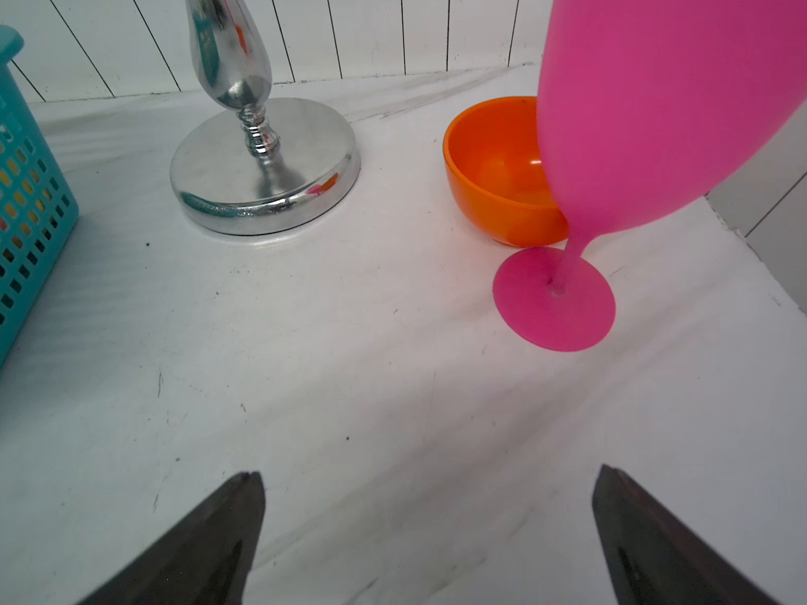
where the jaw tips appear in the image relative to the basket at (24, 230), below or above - Below.
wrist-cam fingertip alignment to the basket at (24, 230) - Left by 250 millimeters; up by 25 millimeters.
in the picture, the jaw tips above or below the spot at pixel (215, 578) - Above.
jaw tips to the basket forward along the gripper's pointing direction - 145 millimeters.
